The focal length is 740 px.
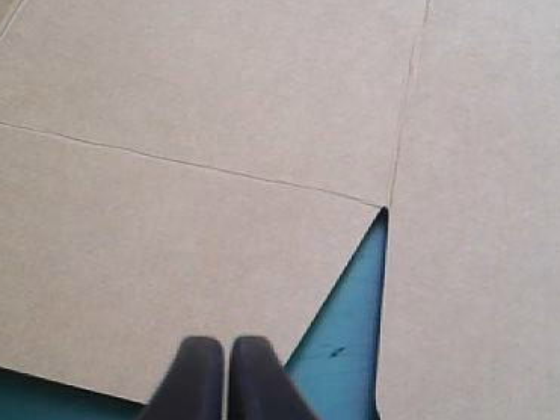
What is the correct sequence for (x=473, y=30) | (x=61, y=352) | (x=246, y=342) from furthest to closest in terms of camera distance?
(x=473, y=30), (x=61, y=352), (x=246, y=342)

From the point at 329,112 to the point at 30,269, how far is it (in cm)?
13.4

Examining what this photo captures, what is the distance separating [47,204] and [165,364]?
0.08 metres

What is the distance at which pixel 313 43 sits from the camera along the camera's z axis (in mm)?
328

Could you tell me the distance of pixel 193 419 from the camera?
0.09 m

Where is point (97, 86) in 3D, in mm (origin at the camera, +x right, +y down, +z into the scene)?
(-78, -53, 312)

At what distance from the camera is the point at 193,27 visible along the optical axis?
1.092 ft

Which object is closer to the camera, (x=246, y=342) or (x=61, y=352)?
(x=246, y=342)

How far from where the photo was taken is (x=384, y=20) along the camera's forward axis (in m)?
0.34

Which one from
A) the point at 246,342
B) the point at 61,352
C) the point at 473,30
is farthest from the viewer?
the point at 473,30

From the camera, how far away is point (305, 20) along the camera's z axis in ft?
1.10

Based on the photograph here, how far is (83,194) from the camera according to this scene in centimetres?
28.1

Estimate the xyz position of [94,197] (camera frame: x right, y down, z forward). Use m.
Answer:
(-0.071, -0.005, 0.280)

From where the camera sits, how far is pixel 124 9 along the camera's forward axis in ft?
1.10

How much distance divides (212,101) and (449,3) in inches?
4.82

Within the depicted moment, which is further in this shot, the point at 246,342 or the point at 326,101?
the point at 326,101

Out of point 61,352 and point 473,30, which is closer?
point 61,352

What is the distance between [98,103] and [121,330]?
0.344 ft

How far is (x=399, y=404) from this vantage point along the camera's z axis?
0.24 m

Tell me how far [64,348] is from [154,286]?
1.46 inches

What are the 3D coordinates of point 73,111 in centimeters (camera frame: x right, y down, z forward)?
(-8.6, -4.1, 30.3)

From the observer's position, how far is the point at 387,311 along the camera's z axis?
0.848ft
